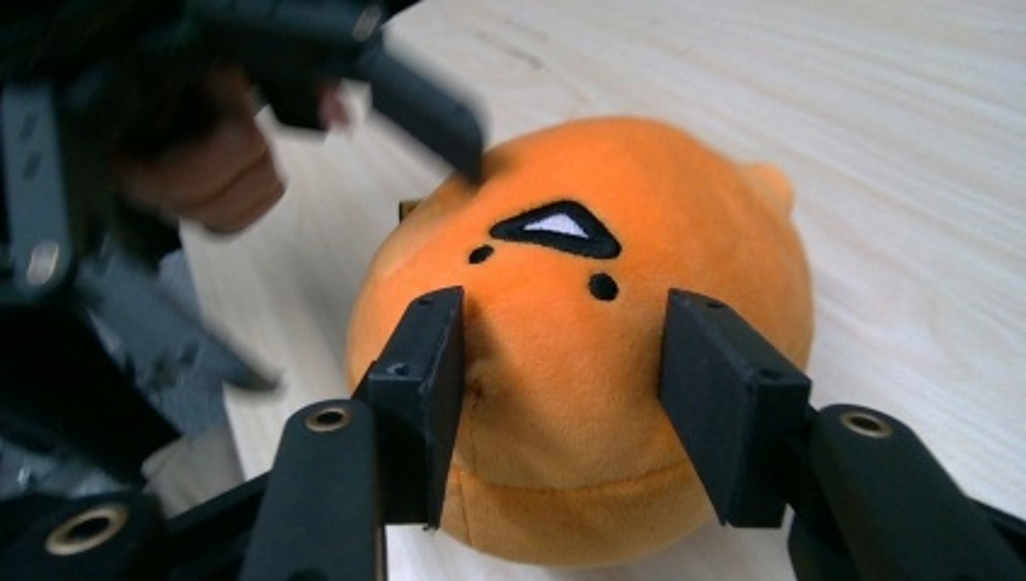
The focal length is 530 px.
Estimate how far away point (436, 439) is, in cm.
7.3
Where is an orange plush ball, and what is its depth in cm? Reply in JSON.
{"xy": [613, 216], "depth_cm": 12.3}
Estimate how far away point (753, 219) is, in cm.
14.1
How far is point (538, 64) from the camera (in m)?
0.362
